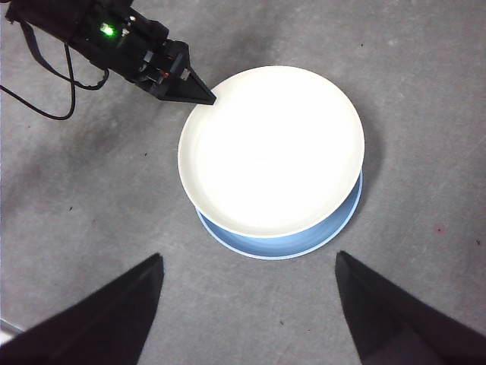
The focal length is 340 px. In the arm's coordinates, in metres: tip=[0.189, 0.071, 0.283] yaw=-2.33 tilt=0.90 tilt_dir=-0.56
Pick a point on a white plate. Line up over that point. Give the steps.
White plate: at (270, 156)
Where the gripper would land: (310, 333)
Gap right in the picture: about -0.029 m
Gap up in the picture: about 0.190 m
Picture right, in the arm's axes = (cos(yaw), sin(yaw)) = (cos(-2.33), sin(-2.33)) = (-0.688, -0.725)
Picture up, in the arm's axes = (-sin(yaw), cos(yaw)) = (0.725, -0.688)
Move = gap right * picture right + gap up * picture up = -0.029 * (-0.688, -0.725) + 0.190 * (0.725, -0.688) = (0.158, -0.110) m
Goal = tip + move = (0.189, 0.071) + (0.158, -0.110) = (0.347, -0.039) m
Length of the move = sqrt(0.158^2 + (-0.110)^2) = 0.193 m
Lined up already (within 0.02 m)? 0.193 >= 0.02, so no
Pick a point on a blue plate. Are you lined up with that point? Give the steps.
Blue plate: at (296, 245)
Where the gripper would land: (310, 333)
Gap right in the picture: about -0.007 m
Gap up in the picture: about 0.086 m
Picture right, in the arm's axes = (cos(yaw), sin(yaw)) = (cos(-2.33), sin(-2.33)) = (-0.688, -0.725)
Picture up, in the arm's axes = (-sin(yaw), cos(yaw)) = (0.725, -0.688)
Move = gap right * picture right + gap up * picture up = -0.007 * (-0.688, -0.725) + 0.086 * (0.725, -0.688) = (0.067, -0.054) m
Goal = tip + move = (0.189, 0.071) + (0.067, -0.054) = (0.256, 0.017) m
Length of the move = sqrt(0.067^2 + (-0.054)^2) = 0.086 m
Lined up (within 0.02 m)? 0.086 >= 0.02, so no
